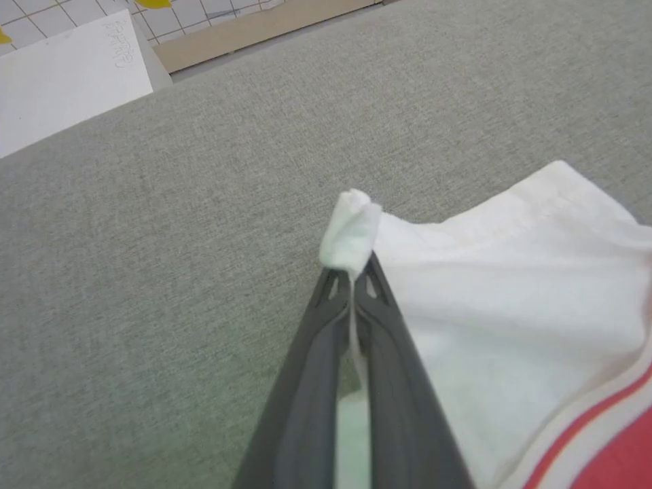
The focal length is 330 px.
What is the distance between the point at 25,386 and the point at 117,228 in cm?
6.2

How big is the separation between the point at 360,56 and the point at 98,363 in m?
0.170

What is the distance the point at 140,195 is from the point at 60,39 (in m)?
0.573

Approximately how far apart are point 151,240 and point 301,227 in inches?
2.31

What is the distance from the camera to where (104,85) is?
0.454 meters

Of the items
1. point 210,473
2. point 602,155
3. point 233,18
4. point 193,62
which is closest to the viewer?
point 210,473

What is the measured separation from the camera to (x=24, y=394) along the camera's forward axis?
11.3 cm

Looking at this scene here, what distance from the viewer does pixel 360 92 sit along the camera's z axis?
5.91 inches

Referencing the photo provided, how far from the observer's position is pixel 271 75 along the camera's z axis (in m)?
0.160

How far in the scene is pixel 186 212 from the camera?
0.134m

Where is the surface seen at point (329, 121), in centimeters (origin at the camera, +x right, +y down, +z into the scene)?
(0.2, -5.5, 14.5)

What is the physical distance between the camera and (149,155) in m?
0.147

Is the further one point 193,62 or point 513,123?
point 193,62

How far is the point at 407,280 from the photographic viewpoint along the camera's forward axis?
118 millimetres

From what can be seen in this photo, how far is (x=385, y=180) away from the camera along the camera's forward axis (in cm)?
13.1

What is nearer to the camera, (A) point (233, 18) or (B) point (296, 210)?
(B) point (296, 210)

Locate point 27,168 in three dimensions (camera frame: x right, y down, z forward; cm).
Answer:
(-13.8, -3.5, 15.2)

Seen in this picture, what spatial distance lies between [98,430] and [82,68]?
55.6cm

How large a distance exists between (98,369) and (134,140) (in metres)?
0.098

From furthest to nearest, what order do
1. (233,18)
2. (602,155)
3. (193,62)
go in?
(193,62) > (233,18) > (602,155)

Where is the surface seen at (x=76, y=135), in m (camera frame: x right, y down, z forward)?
(-0.119, -0.052, 0.157)

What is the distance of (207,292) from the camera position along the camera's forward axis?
0.120 metres

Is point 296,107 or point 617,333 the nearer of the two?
point 617,333
